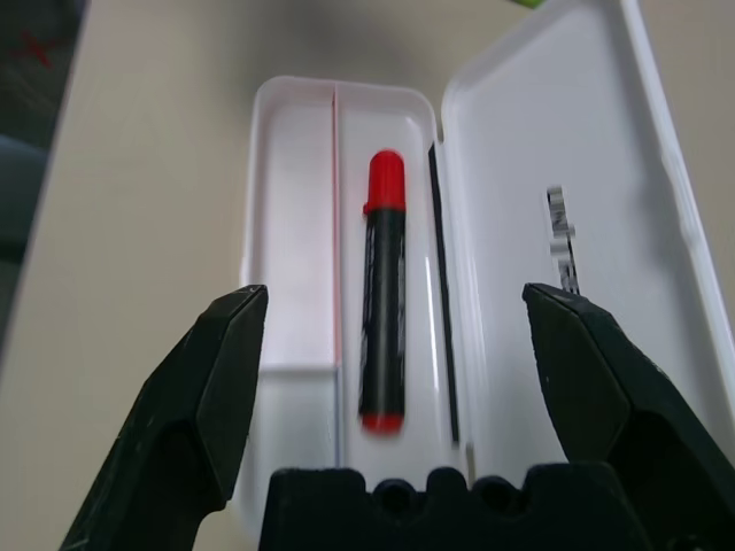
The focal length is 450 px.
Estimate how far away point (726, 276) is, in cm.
22.1
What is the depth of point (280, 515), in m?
0.06
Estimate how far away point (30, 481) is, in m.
0.15
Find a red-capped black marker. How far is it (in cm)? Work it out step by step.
Location: (384, 303)
Edge pixels: (381, 434), (386, 150)
Span in the image = √((386 − 381)² + (434 − 150)²) = 284 px
True span ≈ 12.1 cm
Distance from the camera = focal length × true span / span in the image = 450 × 12.1 / 284 = 19.2 cm
